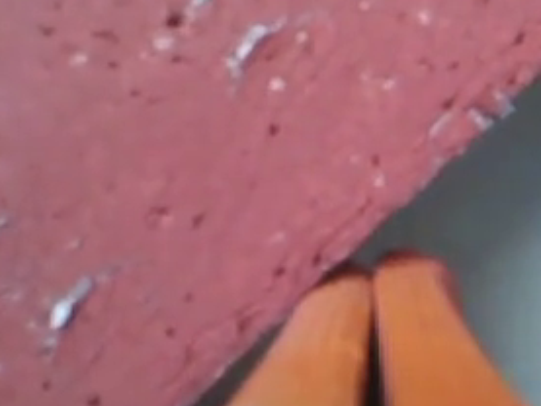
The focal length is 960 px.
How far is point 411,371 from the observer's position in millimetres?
90

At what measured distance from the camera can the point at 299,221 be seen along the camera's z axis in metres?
0.11

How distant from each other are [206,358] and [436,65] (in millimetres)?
42

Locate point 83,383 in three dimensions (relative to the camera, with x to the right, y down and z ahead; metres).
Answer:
(-0.020, 0.020, 0.115)

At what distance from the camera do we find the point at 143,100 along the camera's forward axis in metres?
0.11

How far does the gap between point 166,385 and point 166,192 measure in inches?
0.85

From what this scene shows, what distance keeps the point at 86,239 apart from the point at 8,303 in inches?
0.43

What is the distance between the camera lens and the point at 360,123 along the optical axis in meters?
0.11

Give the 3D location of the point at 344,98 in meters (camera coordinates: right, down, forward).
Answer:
(0.008, -0.012, 0.111)

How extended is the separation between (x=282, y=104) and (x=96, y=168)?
0.073 feet

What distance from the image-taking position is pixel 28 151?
4.47 inches

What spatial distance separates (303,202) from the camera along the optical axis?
0.11 meters

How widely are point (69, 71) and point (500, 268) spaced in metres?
0.08

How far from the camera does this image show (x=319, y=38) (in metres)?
0.11

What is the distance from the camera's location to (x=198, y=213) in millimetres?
113

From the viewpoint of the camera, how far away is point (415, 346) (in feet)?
0.31

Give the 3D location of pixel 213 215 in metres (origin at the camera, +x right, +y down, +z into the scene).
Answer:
(-0.006, 0.001, 0.113)

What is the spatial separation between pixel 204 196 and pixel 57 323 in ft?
0.07
